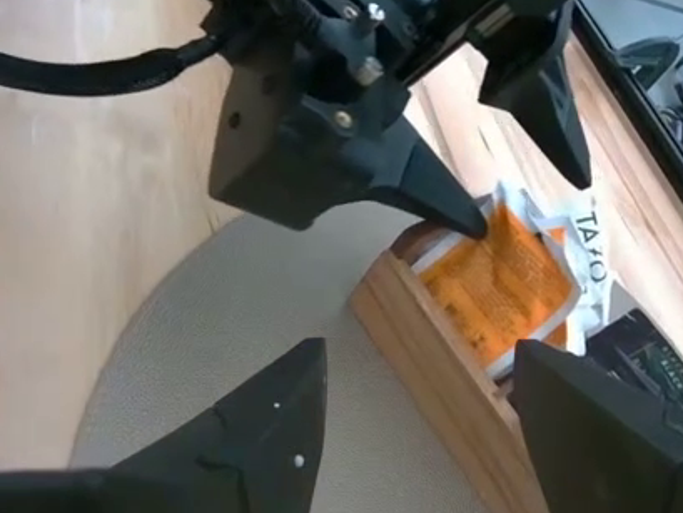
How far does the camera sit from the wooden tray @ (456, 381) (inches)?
9.7 inches
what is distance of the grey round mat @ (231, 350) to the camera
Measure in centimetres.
25.1 centimetres
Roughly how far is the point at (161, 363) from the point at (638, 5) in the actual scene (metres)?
3.658 metres
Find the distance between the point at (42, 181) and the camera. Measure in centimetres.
26.7 centimetres
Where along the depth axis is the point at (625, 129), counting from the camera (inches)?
19.7 inches
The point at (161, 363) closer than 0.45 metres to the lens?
Yep
